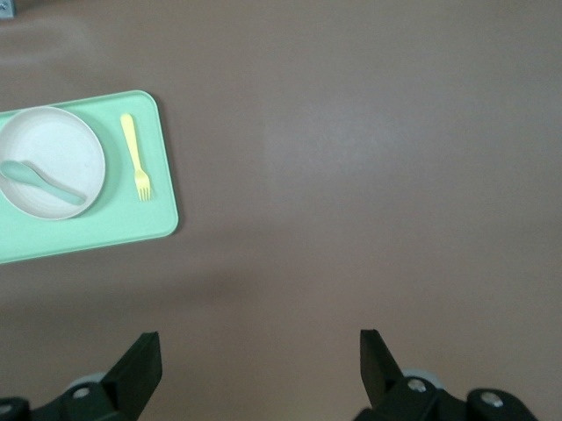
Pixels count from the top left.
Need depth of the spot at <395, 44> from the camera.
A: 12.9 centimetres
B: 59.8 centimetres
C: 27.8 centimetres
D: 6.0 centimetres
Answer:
B: 59.8 centimetres
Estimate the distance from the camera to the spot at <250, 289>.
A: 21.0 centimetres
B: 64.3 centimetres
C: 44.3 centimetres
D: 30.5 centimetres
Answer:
B: 64.3 centimetres
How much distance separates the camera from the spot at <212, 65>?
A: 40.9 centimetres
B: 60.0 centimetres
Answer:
B: 60.0 centimetres
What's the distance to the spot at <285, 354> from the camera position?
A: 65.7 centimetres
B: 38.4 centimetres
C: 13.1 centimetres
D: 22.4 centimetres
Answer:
A: 65.7 centimetres
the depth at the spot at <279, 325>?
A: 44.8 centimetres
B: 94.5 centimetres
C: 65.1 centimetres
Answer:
C: 65.1 centimetres
